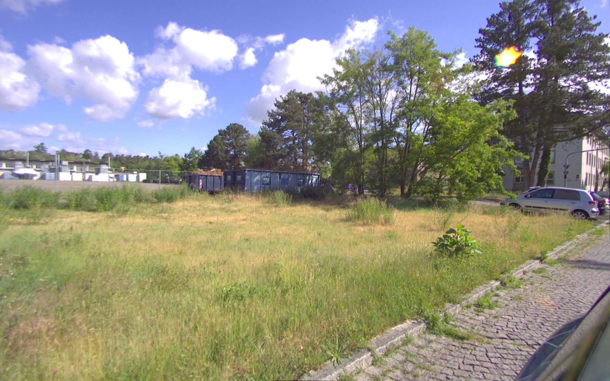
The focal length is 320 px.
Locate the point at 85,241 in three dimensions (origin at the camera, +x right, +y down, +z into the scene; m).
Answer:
(-4.33, 1.06, 6.34)

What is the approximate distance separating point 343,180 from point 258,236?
14.6 metres

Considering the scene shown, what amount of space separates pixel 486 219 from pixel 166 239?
11.8 metres

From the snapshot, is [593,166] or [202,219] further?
[593,166]

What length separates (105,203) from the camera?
11.5 meters

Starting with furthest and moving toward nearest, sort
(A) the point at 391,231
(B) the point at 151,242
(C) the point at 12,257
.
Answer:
(A) the point at 391,231 → (B) the point at 151,242 → (C) the point at 12,257

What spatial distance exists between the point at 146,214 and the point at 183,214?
1.32 meters

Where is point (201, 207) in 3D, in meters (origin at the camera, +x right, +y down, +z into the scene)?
(-4.39, 0.86, 13.92)

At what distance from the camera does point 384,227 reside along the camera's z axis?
33.1 feet

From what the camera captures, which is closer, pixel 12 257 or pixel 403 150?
pixel 12 257

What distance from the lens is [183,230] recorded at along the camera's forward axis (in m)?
8.05

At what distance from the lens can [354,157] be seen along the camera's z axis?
18164 millimetres

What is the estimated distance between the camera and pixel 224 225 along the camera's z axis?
33.4ft

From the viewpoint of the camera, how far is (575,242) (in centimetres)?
884

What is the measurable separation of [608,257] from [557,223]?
11.4ft

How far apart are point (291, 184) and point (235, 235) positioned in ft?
42.9

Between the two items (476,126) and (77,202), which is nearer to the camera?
(77,202)

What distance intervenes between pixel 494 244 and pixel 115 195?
13.0m

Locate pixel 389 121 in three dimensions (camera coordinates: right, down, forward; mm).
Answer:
(5164, -3702, 18440)

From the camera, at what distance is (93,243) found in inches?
258

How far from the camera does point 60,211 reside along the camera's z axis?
36.7ft

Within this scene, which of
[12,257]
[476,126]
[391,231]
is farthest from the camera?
[476,126]

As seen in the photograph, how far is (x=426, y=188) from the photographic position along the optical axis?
16729 mm
